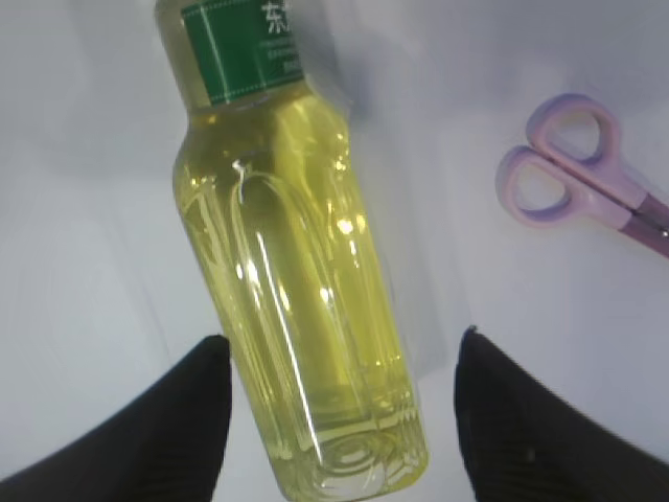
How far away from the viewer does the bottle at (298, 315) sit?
0.170 metres
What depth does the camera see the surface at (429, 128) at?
0.207 metres
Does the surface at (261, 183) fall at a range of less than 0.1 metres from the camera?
no
